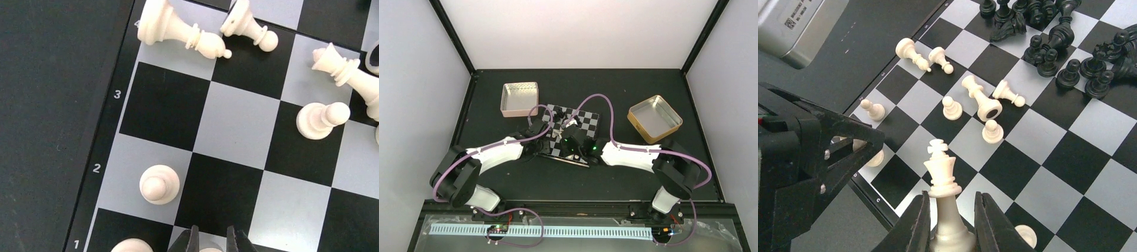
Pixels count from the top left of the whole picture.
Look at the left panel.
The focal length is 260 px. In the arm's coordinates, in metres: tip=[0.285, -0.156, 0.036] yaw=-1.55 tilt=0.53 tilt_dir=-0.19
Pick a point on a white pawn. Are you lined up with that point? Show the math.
White pawn: pixel (159, 184)
Going straight down, the gripper lands at: (210, 235)
Error right in the picture ≈ -0.020 m
Error up in the picture ≈ 0.021 m
Picture right, in the arm's axes = (cos(yaw), sin(yaw)) = (cos(-1.55), sin(-1.55)) = (0.021, -1.000)
Picture up, in the arm's axes = (-sin(yaw), cos(yaw)) = (1.000, 0.021)
Move = error right × picture right + error up × picture up = -0.020 × (0.021, -1.000) + 0.021 × (1.000, 0.021) = (0.021, 0.020) m
Target = tip + move = (0.285, -0.156) + (0.021, 0.020) = (0.306, -0.136) m
Distance to move = √(0.021² + 0.020²) = 0.029 m
Lined up (within 0.02 m)? 0.029 ≥ 0.02, so no
